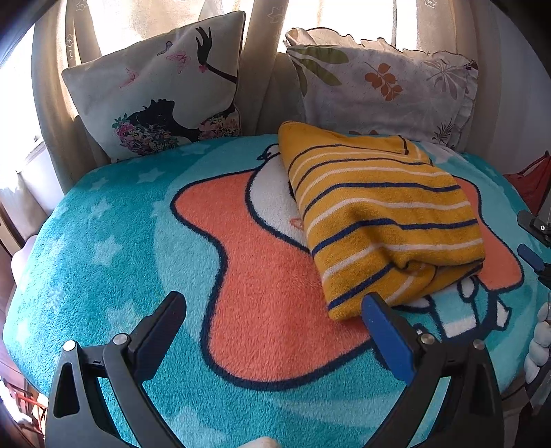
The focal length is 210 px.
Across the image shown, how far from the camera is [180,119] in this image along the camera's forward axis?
1.033 feet

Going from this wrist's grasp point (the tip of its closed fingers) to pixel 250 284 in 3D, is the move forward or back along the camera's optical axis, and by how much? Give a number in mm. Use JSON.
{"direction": "forward", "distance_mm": 44}

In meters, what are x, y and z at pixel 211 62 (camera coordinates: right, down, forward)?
(-0.096, -0.262, 0.240)

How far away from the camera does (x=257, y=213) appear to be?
0.234m

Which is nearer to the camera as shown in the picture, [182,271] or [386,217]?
[386,217]

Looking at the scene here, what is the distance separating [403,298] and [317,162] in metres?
0.151

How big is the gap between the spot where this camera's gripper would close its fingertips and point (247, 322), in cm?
4.5

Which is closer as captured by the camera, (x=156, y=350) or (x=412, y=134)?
(x=156, y=350)

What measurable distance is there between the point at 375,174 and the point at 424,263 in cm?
9.1

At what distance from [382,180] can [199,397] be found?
0.757 ft

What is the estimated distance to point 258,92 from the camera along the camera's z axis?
367mm

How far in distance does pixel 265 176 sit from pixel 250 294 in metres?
0.173

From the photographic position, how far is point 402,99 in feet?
0.993

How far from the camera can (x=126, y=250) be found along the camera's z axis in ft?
0.674

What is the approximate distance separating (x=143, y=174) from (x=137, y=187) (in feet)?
0.157

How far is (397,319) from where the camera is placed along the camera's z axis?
76 millimetres

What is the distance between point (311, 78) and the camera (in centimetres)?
30.7

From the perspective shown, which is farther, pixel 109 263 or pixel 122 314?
pixel 109 263

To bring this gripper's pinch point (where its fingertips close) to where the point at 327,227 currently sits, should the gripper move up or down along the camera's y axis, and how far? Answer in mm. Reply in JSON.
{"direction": "up", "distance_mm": 38}

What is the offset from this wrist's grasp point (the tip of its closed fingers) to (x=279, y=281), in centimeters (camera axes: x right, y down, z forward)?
(0.5, 0.8, 4.4)

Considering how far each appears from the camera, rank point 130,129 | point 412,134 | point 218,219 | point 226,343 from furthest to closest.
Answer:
point 412,134 → point 130,129 → point 218,219 → point 226,343

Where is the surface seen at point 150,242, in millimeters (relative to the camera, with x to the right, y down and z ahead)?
(-141, 13, 213)

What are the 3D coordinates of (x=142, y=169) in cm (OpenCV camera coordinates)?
(-25.4, -11.9, 34.0)

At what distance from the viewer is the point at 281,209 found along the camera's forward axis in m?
0.236

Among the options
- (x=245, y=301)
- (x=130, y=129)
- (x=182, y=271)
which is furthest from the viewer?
(x=130, y=129)

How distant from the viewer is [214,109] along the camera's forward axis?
0.326 m

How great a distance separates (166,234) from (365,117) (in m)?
0.410
